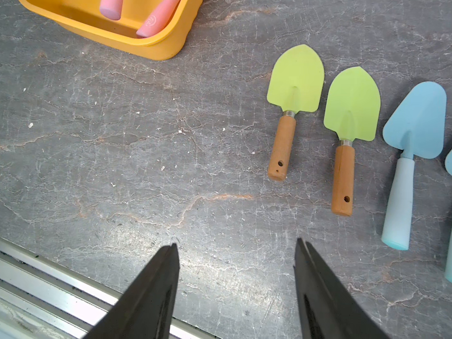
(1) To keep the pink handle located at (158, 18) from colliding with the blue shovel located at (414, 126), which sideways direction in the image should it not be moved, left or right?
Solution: Right.
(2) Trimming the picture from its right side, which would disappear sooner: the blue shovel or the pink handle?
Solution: The blue shovel.
